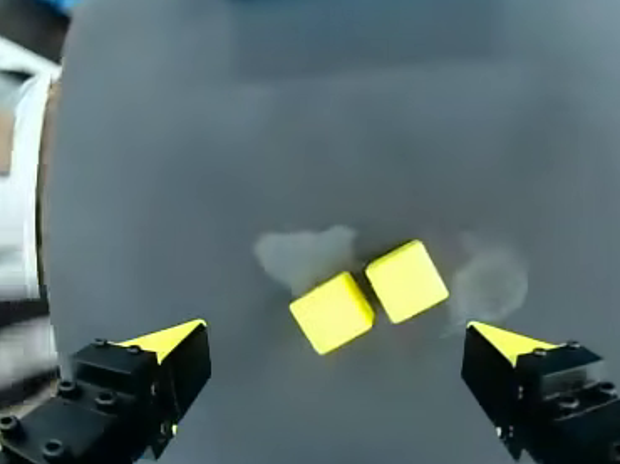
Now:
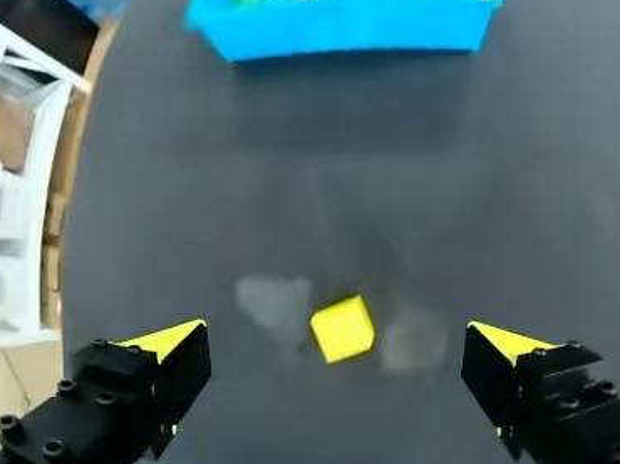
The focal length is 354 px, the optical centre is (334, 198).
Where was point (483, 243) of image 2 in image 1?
[548, 163]
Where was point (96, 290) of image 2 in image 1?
[85, 275]
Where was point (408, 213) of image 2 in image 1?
[460, 132]
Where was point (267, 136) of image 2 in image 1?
[276, 59]
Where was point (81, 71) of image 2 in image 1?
[57, 59]
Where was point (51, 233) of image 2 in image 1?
[44, 232]
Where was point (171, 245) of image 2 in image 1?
[168, 205]
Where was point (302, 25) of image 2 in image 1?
out of view
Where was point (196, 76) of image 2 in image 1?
[184, 10]
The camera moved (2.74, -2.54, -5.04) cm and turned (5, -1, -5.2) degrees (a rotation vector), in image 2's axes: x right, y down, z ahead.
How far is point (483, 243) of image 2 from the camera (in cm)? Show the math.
Match in image 1: (548, 163)
Lens distortion: too large to triangulate
Depth by eye ≈ 23.3 cm
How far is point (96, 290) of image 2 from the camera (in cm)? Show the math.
Match in image 1: (85, 275)
Lens distortion: too large to triangulate
Depth by eye ≈ 27.9 cm
